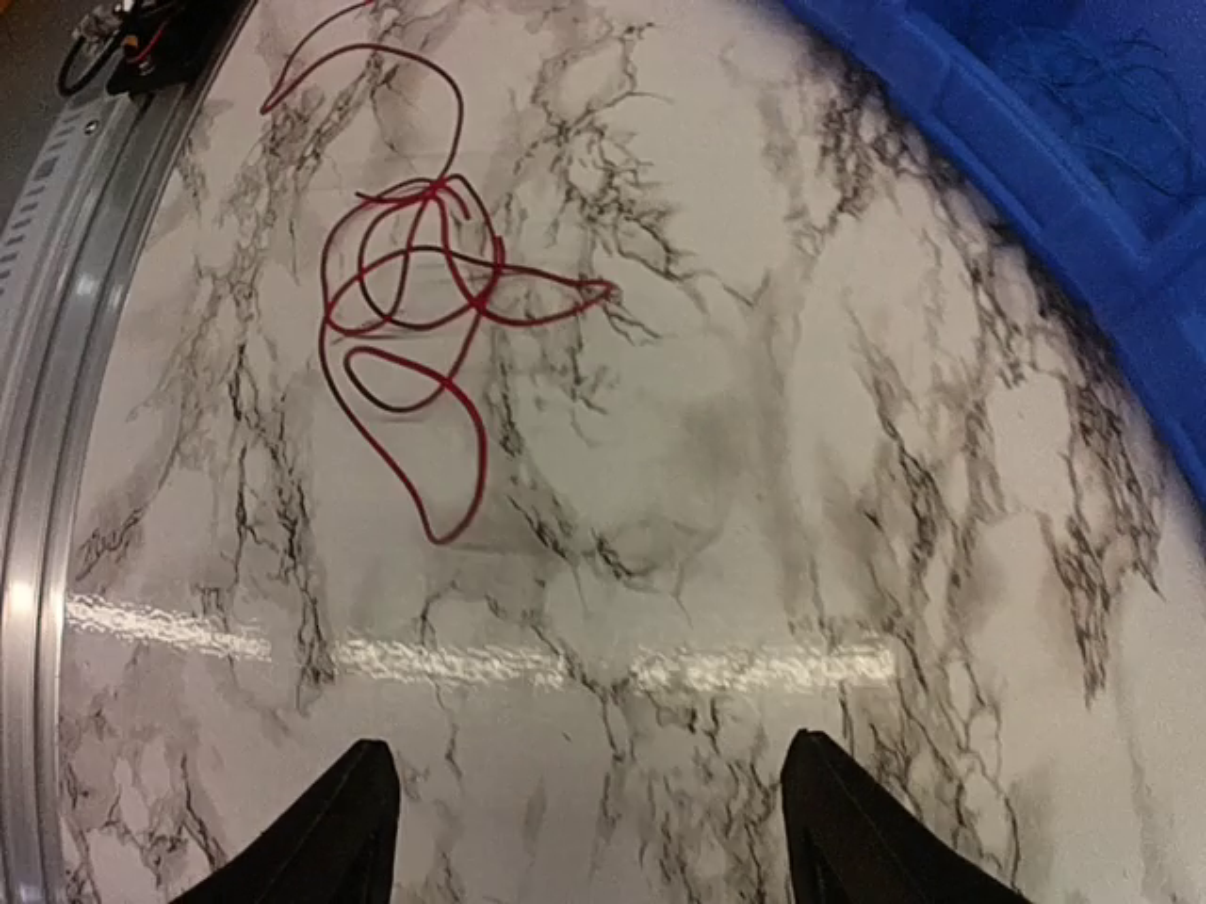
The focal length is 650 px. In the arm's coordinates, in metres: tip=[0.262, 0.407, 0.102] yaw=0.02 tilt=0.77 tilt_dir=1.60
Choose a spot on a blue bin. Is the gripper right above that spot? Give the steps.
Blue bin: at (1065, 104)
Where the gripper would land: (593, 720)
Offset right in the image ≈ 0.254 m
Offset up in the image ≈ 0.267 m
Image right, in the arm's axes = (cos(yaw), sin(yaw)) = (cos(0.02), sin(0.02)) = (1.000, 0.020)
Image up, in the arm's axes = (-sin(yaw), cos(yaw)) = (-0.020, 1.000)
Move = offset right × image right + offset up × image up = 0.254 × (1.000, 0.020) + 0.267 × (-0.020, 1.000) = (0.249, 0.272) m
New position = tip + move = (0.262, 0.407) + (0.249, 0.272) = (0.511, 0.679) m
Length of the move = √(0.249² + 0.272²) = 0.369 m
Lined up (within 0.02 m)? 0.369 ≥ 0.02, so no
